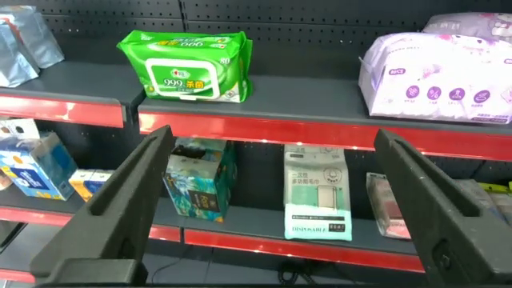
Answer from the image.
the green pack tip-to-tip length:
185 mm
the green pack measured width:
107 mm
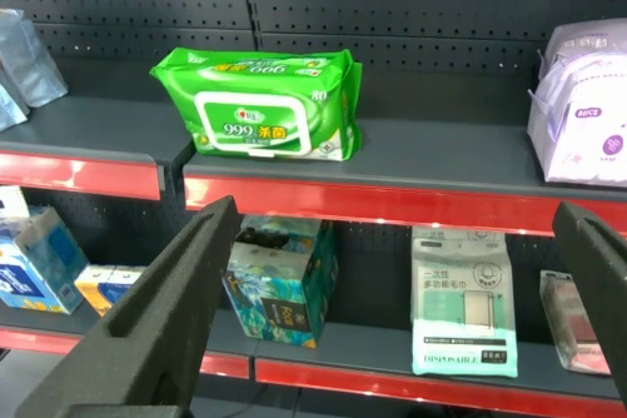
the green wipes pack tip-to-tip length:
186 mm
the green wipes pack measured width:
107 mm
